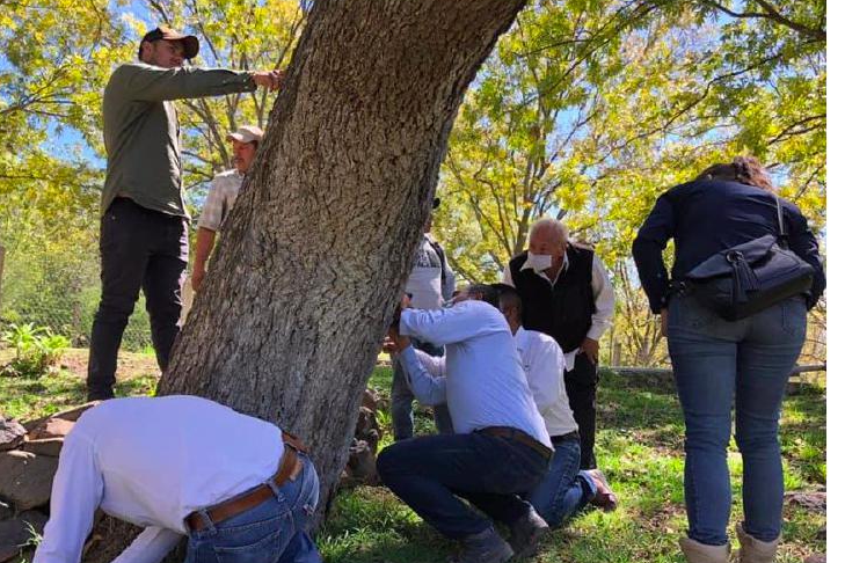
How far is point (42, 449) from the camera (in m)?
3.840
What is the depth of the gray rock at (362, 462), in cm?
464.8
